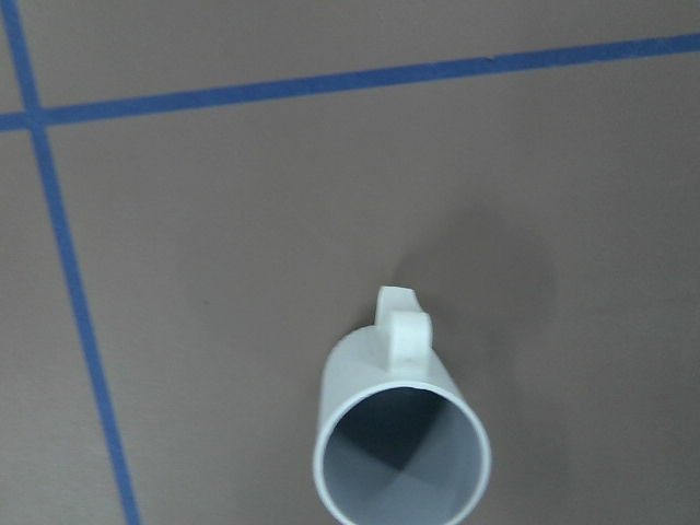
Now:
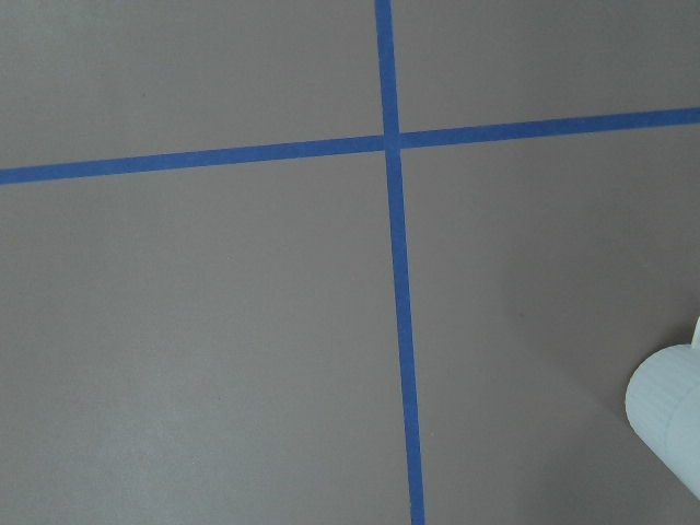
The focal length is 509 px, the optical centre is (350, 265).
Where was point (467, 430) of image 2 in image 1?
[166, 426]
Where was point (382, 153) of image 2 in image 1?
[25, 132]
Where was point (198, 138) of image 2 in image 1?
out of view
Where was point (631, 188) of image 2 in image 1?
[303, 161]
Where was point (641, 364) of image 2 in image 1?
[334, 348]
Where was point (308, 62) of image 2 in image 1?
out of view
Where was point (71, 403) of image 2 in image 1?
out of view
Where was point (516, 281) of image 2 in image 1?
[194, 267]
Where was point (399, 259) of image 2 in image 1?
[64, 249]
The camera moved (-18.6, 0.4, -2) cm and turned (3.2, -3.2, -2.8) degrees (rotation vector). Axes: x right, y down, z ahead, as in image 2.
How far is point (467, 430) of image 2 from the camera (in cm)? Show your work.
Match in image 1: (166, 426)
Lens distortion: small
Without the rotation = (166, 426) rotated by (-3.2, 3.2, 2.8) degrees = (186, 446)
Parallax in x = 186 - 467 = -281 px
Pixels from centre = 186 - 350 = -164 px
Depth = (focal length × move right - pixels from centre × move ahead) / parallax = (509 × (-18.6) - (-164) × (-2)) / (-281) = (-9467.4 - 328) / (-281) = -9795.4 / (-281) = 34.9 cm
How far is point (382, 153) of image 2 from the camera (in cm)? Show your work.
Match in image 1: (25, 132)
Lens distortion: small
Without the rotation = (25, 132) rotated by (-3.2, 3.2, 2.8) degrees = (73, 151)
Parallax in x = 73 - 382 = -309 px
Pixels from centre = 73 - 350 = -277 px
Depth = (focal length × move right - pixels from centre × move ahead) / parallax = (509 × (-18.6) - (-277) × (-2)) / (-309) = (-9467.4 - 554) / (-309) = -10021.4 / (-309) = 32.4 cm
